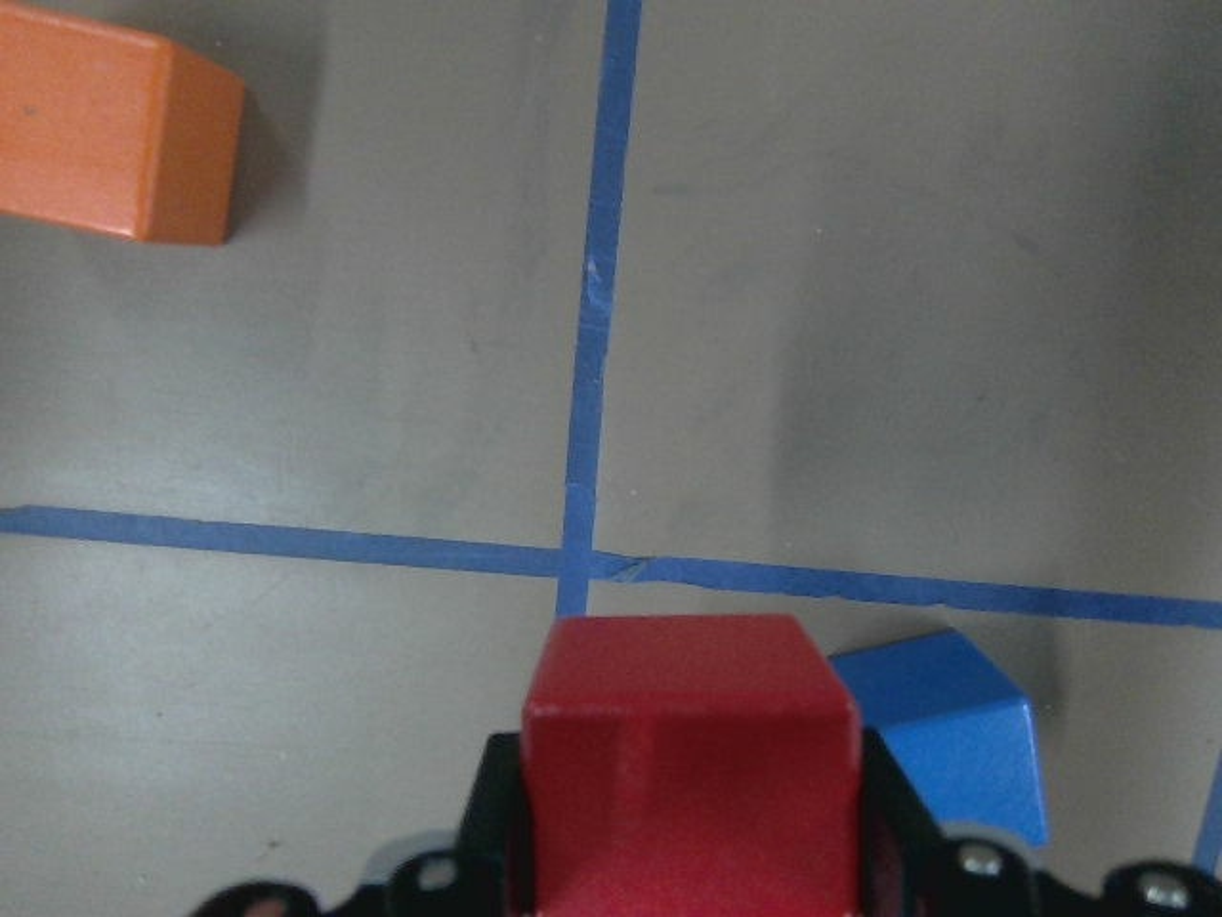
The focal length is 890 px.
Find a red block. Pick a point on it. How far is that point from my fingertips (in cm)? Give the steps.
Where the fingertips would meet: pixel (680, 778), depth ≈ 16.0 cm
Red block: pixel (694, 744), depth ≈ 13.0 cm
Ahead = object depth − fingertip depth = 13.0 − 16.0 = -3.0 cm
Right of the fingertips ≈ 0.0 cm
Down from the fingertips ≈ -1.6 cm
Total distance = √(ahead² + right² + down²) = √((-3.0)² + 0.0² + (-1.6)²) = 3.4 cm
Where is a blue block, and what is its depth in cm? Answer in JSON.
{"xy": [948, 711], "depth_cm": 25.2}
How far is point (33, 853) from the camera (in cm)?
30.3
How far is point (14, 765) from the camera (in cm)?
29.6
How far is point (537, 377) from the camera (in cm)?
27.6
